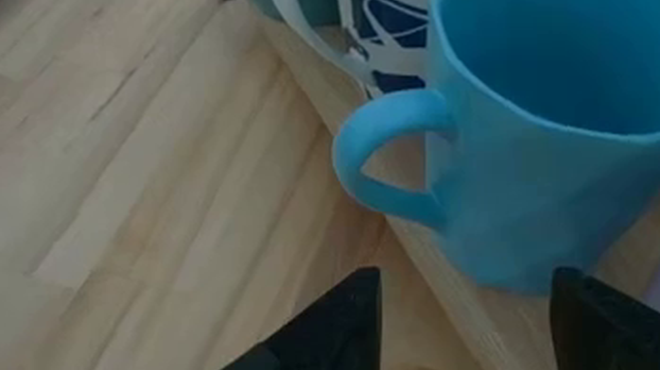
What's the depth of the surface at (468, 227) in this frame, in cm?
19.3 centimeters

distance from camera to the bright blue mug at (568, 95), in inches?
8.4 inches

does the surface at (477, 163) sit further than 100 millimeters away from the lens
Yep

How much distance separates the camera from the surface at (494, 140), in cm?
15.3 centimeters

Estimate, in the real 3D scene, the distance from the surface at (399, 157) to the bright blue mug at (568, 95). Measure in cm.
7.1 centimeters

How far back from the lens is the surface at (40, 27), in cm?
38.3 centimeters

